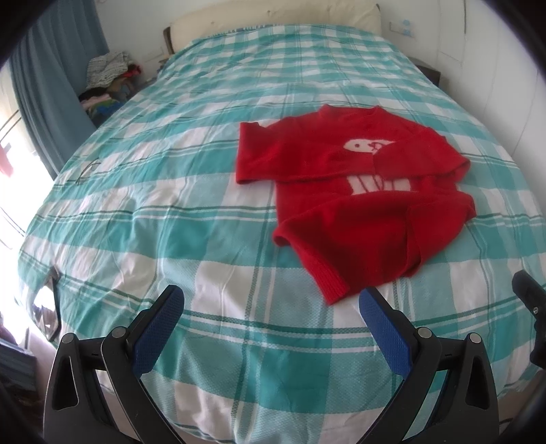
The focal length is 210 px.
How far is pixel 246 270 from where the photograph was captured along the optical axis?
26.4cm

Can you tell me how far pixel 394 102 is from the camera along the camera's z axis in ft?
1.50

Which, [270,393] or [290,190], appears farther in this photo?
[290,190]

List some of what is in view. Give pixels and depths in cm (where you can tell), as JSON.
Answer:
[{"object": "small red sweater", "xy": [354, 191]}, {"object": "teal-and-white checked bed", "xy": [170, 211], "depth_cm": 34.4}]

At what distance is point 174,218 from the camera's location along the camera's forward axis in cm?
33.3

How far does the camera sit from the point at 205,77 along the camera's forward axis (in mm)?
836

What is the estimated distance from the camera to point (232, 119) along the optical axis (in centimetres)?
47.3

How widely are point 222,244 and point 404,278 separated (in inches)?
9.78

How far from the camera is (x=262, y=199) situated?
33.4 cm

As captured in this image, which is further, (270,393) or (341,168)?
(341,168)

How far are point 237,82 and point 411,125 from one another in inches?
25.38

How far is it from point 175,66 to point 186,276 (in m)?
1.58

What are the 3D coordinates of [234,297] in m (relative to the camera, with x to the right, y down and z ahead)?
(-0.043, 0.087, 0.244)

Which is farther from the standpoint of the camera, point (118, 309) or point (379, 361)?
point (118, 309)

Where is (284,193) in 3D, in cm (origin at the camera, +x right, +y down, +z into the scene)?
(2.3, -5.2, 32.8)

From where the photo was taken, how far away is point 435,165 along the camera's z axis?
297mm

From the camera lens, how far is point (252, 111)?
483 mm

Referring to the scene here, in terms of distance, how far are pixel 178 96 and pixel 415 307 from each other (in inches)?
38.89
